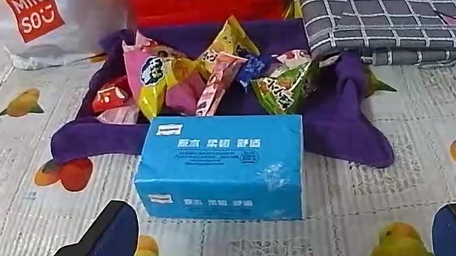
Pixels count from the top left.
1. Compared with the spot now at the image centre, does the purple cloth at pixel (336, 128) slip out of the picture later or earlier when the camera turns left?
earlier
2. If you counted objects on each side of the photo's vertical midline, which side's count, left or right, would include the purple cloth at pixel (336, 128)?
right
